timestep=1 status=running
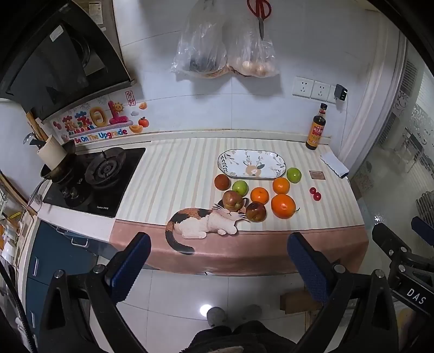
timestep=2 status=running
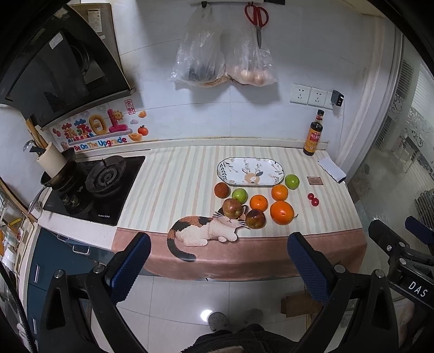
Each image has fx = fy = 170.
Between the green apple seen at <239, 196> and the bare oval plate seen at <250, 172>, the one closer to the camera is the green apple.
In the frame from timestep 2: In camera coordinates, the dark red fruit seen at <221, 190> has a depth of 22.8 in.
